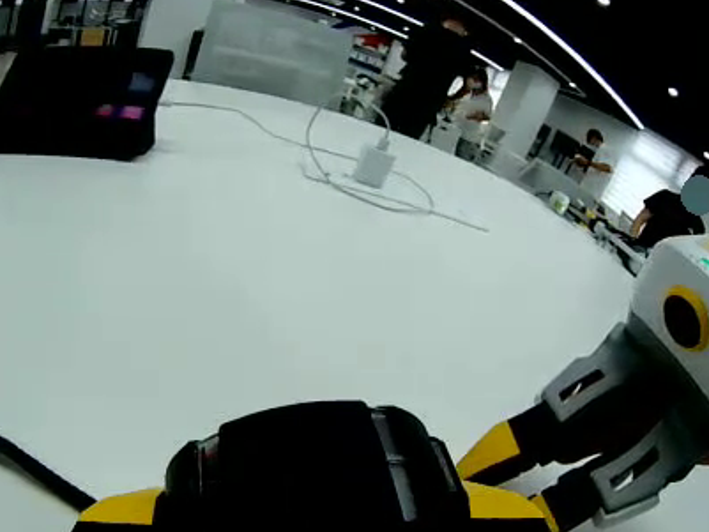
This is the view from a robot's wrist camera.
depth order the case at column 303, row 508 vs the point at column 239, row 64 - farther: the point at column 239, row 64
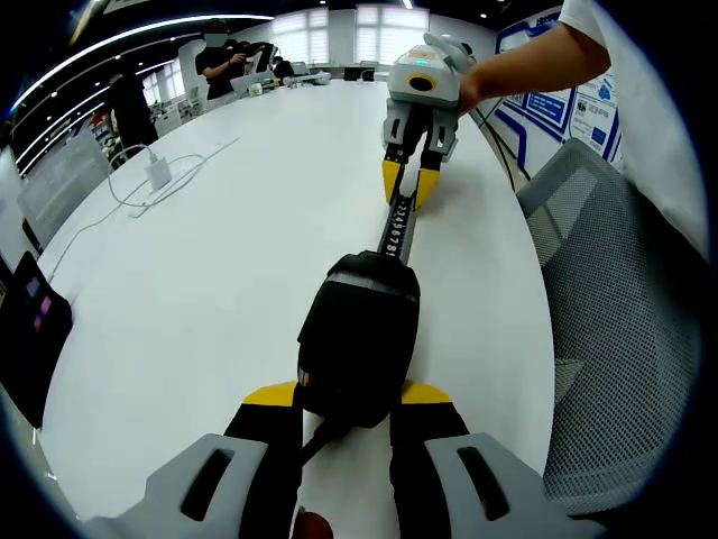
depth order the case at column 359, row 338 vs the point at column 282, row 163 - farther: the point at column 282, row 163
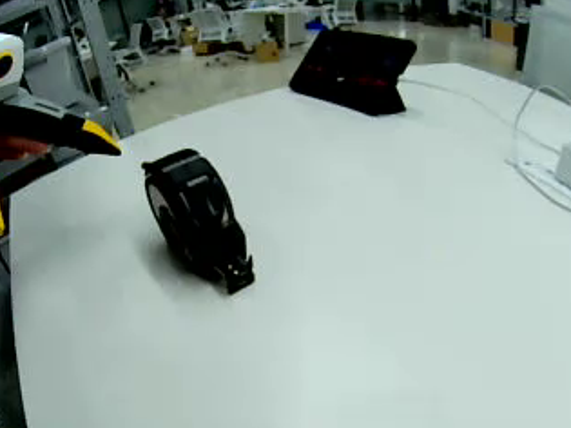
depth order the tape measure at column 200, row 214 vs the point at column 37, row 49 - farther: the point at column 37, row 49
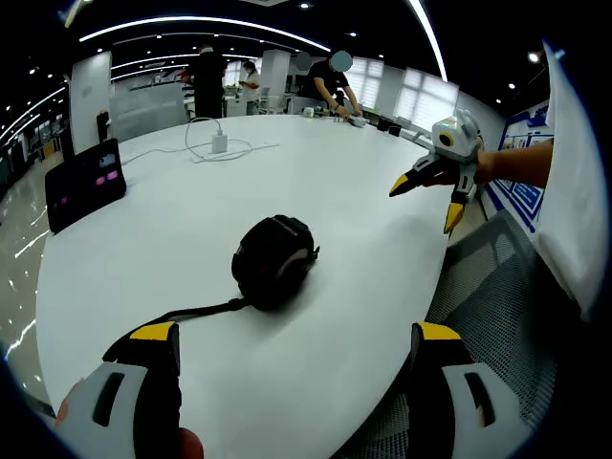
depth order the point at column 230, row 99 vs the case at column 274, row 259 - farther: the point at column 230, row 99
